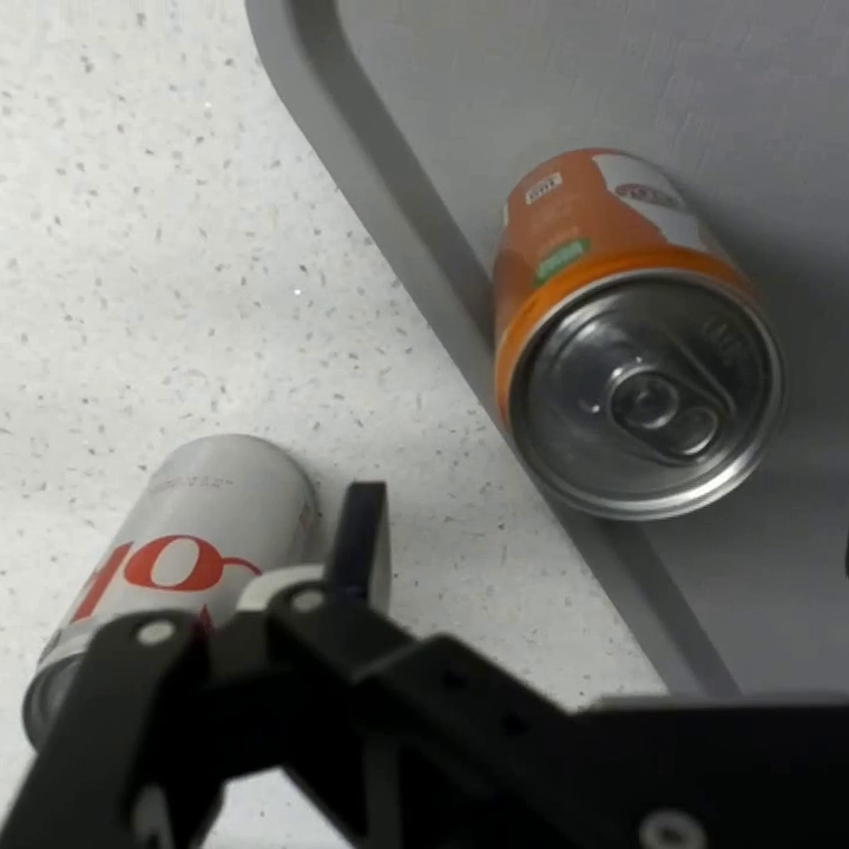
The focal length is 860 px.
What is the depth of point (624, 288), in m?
0.156
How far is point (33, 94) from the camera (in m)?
0.242
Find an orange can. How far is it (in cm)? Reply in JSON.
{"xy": [638, 355], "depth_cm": 16.1}
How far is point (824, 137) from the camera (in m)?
0.242
